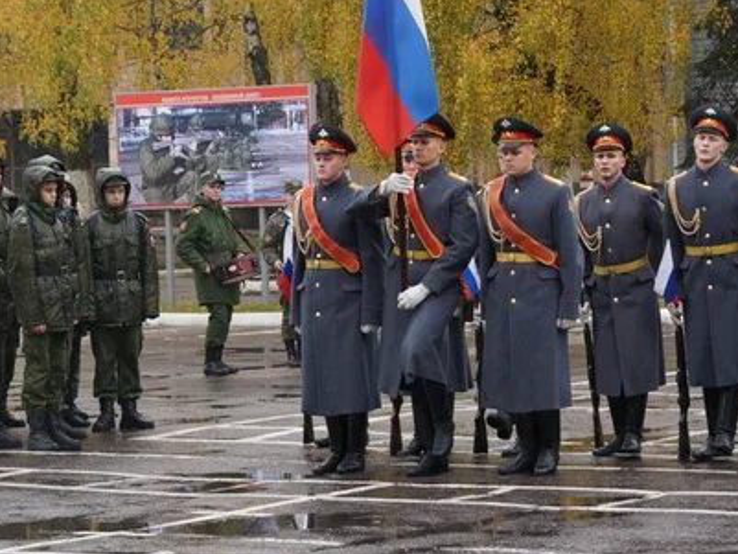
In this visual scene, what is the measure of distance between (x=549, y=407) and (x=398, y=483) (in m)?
0.94

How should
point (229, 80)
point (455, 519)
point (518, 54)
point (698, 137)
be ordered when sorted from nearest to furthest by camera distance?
point (455, 519) < point (698, 137) < point (518, 54) < point (229, 80)

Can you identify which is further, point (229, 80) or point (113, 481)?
point (229, 80)

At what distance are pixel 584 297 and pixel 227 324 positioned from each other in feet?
31.0

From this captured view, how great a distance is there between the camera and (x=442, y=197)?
15.6m

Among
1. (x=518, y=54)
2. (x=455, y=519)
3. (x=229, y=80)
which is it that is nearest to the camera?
(x=455, y=519)

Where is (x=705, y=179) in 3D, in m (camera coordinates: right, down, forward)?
(1.97, -0.57, 16.01)

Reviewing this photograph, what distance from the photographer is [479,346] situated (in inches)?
628

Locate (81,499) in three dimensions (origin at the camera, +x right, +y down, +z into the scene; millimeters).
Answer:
(-1569, 1217, 15027)

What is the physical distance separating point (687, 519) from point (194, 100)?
82.0 feet

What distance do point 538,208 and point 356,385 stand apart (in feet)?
4.87

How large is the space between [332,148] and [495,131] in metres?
0.98

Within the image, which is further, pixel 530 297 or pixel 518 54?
pixel 518 54

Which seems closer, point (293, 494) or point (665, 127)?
point (293, 494)

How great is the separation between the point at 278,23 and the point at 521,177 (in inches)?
1138

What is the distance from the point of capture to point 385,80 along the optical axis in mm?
16619

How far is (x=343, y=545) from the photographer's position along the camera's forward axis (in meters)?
12.6

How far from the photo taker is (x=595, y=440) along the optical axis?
16.9 metres

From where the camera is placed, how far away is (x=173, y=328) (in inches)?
1392

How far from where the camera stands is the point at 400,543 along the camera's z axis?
12.6 metres

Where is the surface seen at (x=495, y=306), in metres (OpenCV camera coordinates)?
(0.72, 0.17, 15.61)

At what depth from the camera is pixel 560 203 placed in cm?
1545

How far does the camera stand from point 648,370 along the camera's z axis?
635 inches
